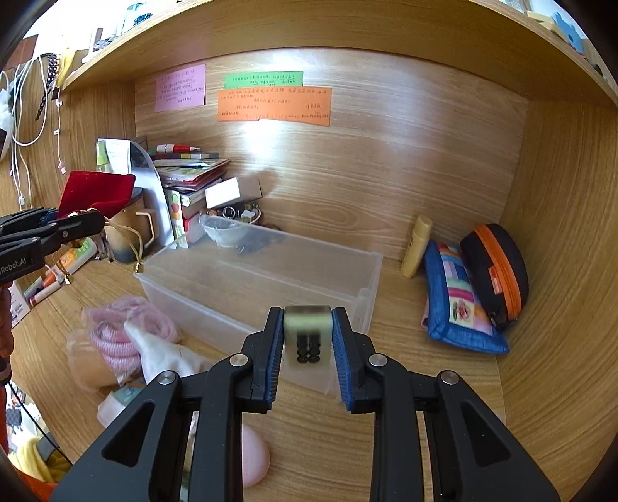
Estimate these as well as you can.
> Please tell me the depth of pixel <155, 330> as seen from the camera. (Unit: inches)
About 8.7in.
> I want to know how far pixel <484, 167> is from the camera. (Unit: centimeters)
About 27.5cm.
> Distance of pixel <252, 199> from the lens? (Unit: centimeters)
About 41.5cm.
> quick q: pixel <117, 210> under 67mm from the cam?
No.
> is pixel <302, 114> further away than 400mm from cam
No.
